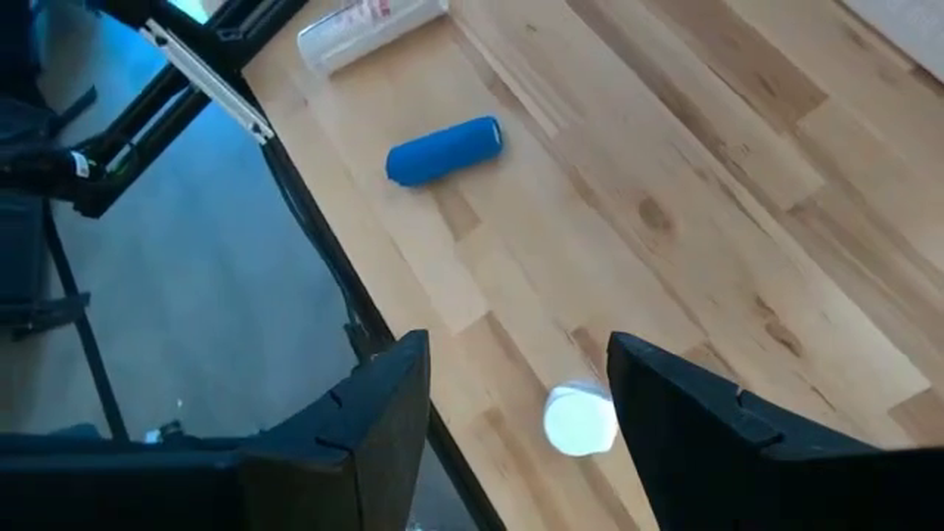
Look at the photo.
* **gripper-frame offset to the white pill bottle @ (x=580, y=421):** 5.6 cm right / 14.8 cm down / 16.0 cm forward
